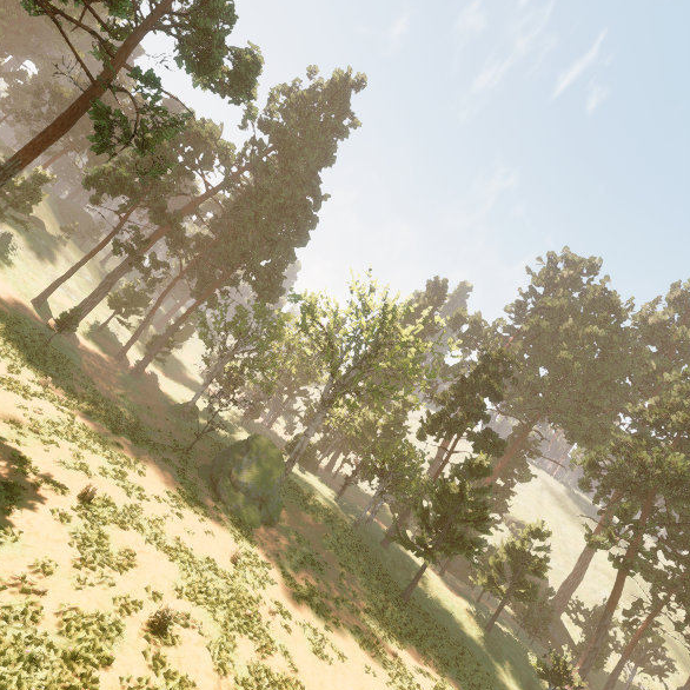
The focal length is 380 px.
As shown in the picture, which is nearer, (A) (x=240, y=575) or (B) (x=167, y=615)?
(B) (x=167, y=615)

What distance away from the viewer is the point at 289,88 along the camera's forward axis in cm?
4378

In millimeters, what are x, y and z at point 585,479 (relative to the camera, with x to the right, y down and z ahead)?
(27444, 15377, 41863)

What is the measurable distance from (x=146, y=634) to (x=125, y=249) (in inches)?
1383

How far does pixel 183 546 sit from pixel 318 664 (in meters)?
8.49

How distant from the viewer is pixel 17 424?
57.4ft

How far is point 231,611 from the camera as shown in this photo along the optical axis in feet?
52.3

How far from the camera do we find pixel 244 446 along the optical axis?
3218 centimetres

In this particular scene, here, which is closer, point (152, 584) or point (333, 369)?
point (152, 584)

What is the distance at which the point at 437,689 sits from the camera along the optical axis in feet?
72.7

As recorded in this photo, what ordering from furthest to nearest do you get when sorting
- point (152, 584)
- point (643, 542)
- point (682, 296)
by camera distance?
point (682, 296) > point (643, 542) > point (152, 584)

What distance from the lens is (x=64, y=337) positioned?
3567cm

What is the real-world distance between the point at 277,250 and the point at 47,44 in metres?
71.8

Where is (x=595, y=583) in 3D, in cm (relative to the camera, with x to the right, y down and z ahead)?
(4551, 4336, 6629)

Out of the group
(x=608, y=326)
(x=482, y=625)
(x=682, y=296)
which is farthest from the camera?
(x=682, y=296)

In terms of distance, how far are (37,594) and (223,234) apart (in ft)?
127

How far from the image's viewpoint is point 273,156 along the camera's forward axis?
47.2 m

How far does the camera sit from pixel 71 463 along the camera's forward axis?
17.8m

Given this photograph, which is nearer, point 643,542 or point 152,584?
point 152,584

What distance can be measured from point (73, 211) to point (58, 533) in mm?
78051

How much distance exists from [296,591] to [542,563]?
24591mm

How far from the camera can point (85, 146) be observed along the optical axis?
55088mm

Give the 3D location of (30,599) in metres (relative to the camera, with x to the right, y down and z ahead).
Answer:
(-8.50, 6.90, 10.21)
